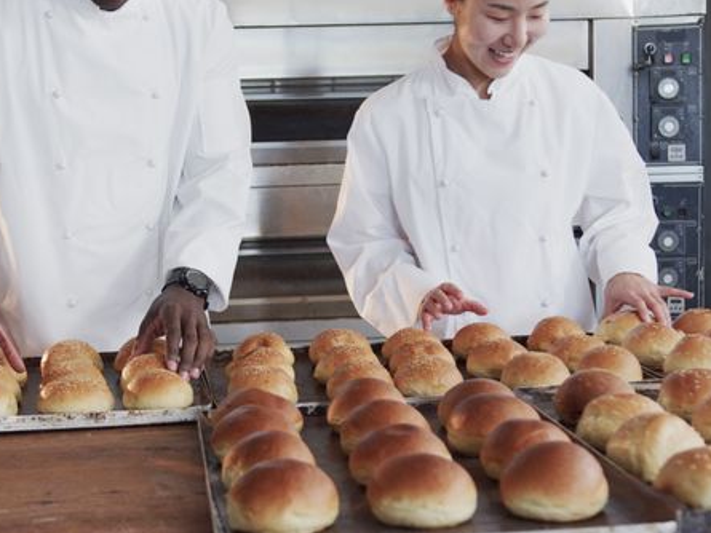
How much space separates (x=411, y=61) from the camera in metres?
3.91

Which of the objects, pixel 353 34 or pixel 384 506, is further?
pixel 353 34

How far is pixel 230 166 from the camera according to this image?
265cm

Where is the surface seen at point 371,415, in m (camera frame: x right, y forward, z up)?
(0.02, 1.71, -0.21)

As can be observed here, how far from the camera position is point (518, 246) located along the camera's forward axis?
2.87 metres

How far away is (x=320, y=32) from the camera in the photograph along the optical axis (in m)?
3.84

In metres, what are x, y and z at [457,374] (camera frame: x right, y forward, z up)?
(0.18, 2.07, -0.19)

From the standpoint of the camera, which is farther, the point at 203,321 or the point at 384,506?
the point at 203,321

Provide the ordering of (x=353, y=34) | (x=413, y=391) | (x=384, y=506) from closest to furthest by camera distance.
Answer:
(x=384, y=506), (x=413, y=391), (x=353, y=34)

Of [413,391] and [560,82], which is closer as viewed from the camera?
[413,391]

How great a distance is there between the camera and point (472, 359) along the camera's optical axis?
2227 millimetres

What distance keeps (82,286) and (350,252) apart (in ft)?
2.18

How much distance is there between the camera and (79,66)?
2.57 m

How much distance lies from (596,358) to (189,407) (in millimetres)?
704

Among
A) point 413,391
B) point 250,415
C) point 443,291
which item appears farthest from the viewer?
point 443,291

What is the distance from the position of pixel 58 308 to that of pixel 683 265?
7.21ft

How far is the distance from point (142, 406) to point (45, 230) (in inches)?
31.1

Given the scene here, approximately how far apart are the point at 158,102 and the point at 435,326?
860 millimetres

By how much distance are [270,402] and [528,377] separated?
49 centimetres

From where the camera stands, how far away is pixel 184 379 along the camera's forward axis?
2.05 meters

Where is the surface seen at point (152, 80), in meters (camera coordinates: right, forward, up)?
(-0.45, 2.62, 0.41)

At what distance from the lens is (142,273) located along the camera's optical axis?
2657mm

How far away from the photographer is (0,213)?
8.55 feet
